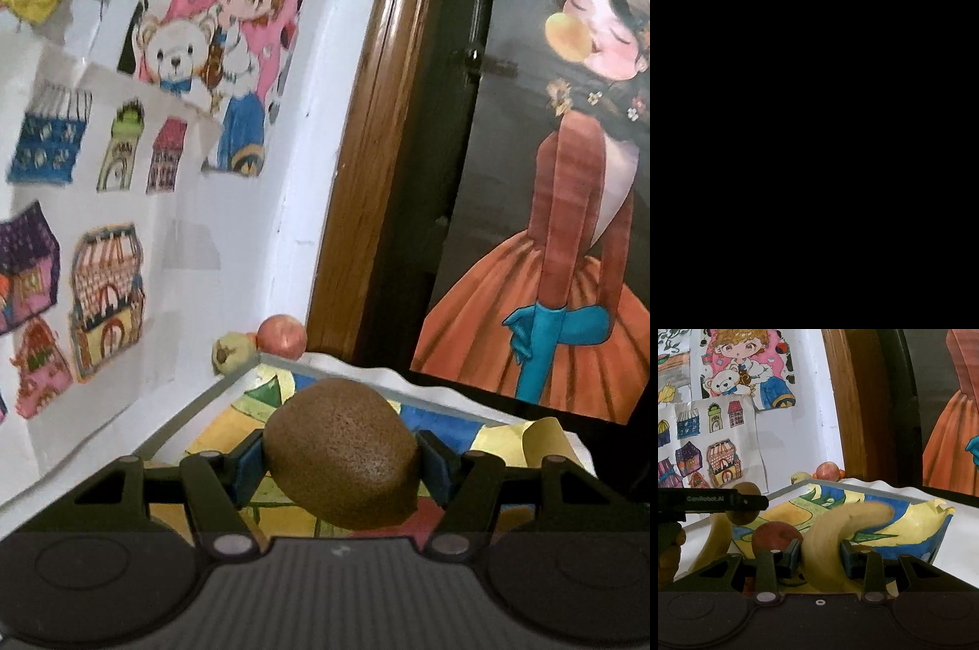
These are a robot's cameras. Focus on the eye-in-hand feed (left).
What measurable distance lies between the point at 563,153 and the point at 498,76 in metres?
0.20

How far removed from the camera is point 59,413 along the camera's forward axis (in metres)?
0.20

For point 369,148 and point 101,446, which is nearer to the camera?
point 101,446

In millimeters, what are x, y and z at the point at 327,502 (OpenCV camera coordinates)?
(1, 60, 116)

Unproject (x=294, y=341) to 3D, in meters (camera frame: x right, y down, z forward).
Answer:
(-0.040, 0.021, 0.471)

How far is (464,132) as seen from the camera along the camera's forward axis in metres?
0.60

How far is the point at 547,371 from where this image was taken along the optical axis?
2.242 feet

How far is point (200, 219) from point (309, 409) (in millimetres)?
266

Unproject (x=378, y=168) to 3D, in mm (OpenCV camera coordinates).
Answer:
(70, -211, 463)

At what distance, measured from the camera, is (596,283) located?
1.999 ft

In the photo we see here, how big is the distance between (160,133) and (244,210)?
17.8cm

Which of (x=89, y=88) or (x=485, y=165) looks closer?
(x=89, y=88)

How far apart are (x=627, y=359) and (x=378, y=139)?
0.71 meters

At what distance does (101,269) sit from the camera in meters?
0.22

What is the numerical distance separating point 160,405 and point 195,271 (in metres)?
0.14

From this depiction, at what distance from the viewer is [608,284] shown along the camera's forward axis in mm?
601

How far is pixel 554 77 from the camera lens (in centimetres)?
51.3

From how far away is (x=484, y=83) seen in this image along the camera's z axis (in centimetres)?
55.9

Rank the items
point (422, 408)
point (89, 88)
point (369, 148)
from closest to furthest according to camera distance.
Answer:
point (89, 88)
point (422, 408)
point (369, 148)

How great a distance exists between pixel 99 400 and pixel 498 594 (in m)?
0.28

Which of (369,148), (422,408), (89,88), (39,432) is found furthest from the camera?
(369,148)

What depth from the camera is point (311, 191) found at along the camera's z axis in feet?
1.62

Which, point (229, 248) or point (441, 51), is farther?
point (441, 51)
